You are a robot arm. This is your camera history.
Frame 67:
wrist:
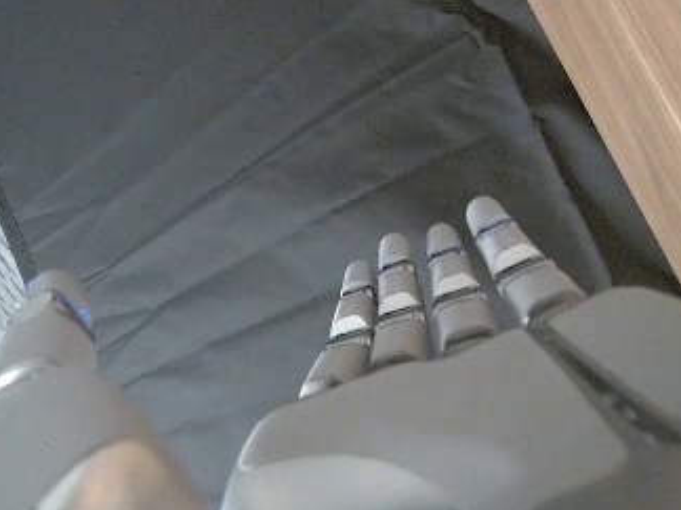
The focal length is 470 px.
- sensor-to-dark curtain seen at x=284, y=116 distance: 24 in
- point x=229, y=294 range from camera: 25 in
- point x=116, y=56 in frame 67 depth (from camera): 26 in
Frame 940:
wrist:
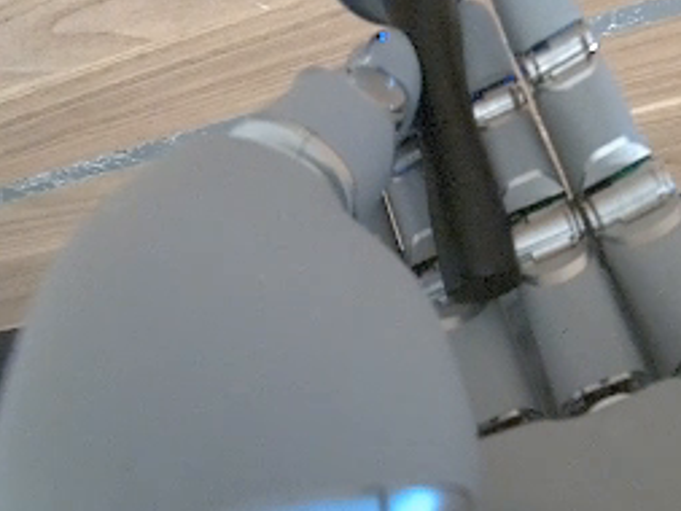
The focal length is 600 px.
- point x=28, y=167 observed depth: 16 in
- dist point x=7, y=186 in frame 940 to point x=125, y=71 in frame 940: 6 in
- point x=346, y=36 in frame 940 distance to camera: 12 in
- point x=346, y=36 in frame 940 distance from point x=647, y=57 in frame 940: 7 in
